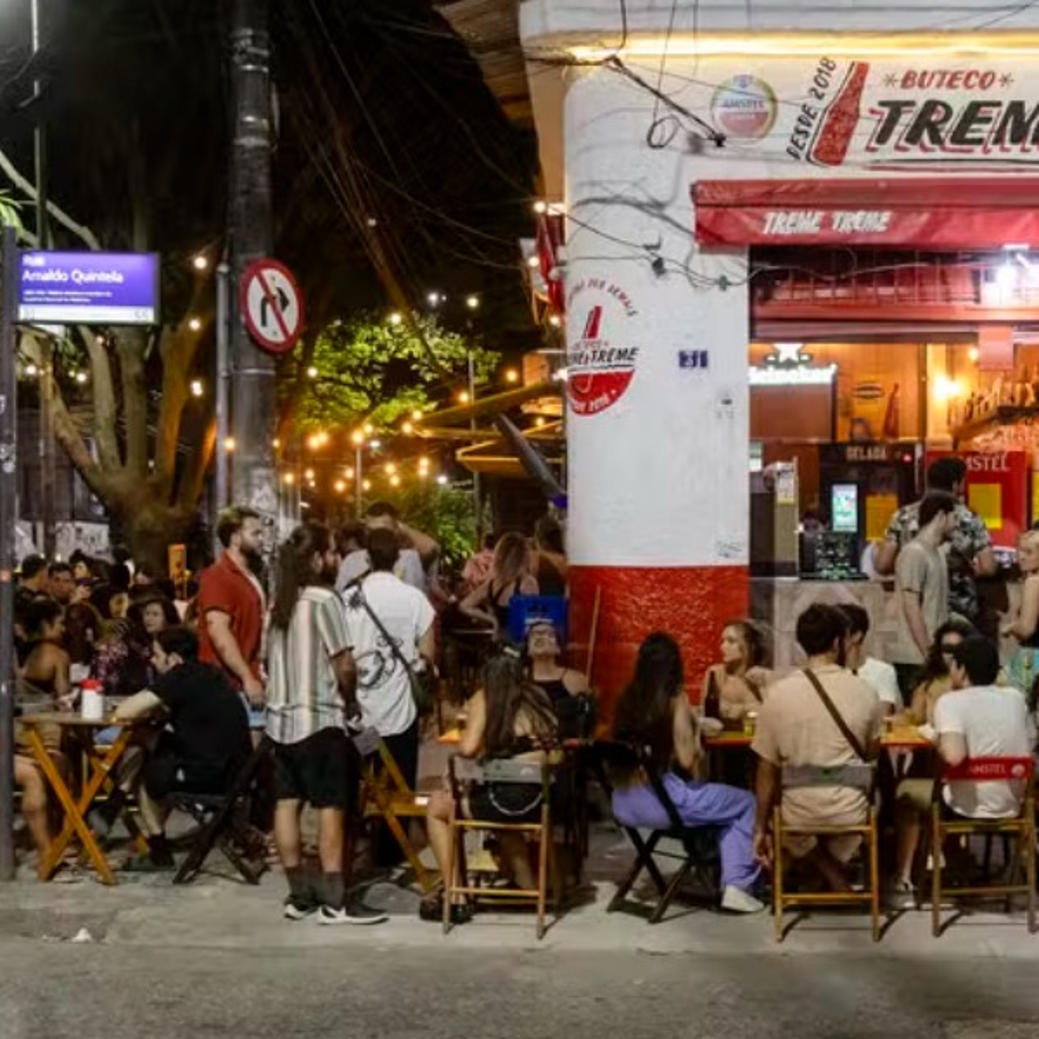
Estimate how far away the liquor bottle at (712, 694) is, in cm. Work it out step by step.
Edge pixels: (710, 668), (713, 720)
Actual size ≈ 28.3 cm
Size in the image = √((713 - 710)² + (720 - 668)²) = 52 px
Focal length ≈ 1720 px
Distance = focal length · actual size / size in the image = 1720 · 28.3 / 52 = 936.1 cm
